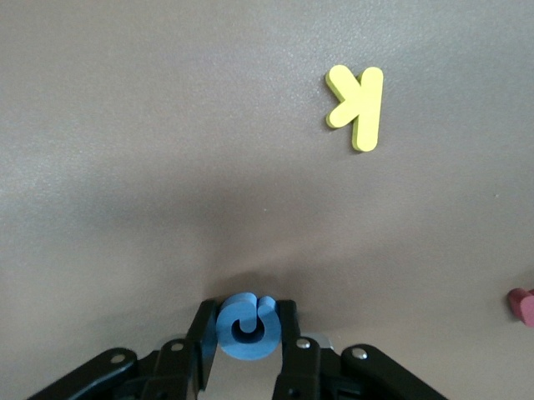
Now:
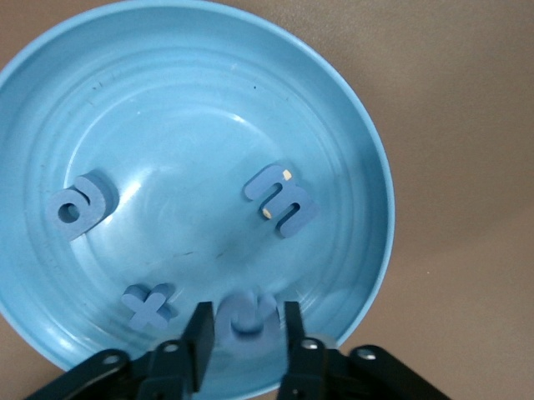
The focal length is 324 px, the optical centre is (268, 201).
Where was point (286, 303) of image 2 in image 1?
on the gripper
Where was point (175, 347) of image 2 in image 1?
on the gripper
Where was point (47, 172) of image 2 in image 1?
out of view
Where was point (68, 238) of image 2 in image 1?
out of view
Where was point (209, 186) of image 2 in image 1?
out of view
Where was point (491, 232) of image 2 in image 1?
out of view
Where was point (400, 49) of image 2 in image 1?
out of view
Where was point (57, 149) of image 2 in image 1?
out of view
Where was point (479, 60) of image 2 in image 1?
[40, 282]
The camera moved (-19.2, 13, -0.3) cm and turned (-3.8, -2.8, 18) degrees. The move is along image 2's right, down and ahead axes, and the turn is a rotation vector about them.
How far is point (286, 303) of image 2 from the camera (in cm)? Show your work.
Same point in image 1: it moves with the camera, so can't triangulate
Depth ~ 15.3 cm
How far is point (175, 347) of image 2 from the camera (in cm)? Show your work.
Same point in image 1: it moves with the camera, so can't triangulate
Depth ~ 11.5 cm
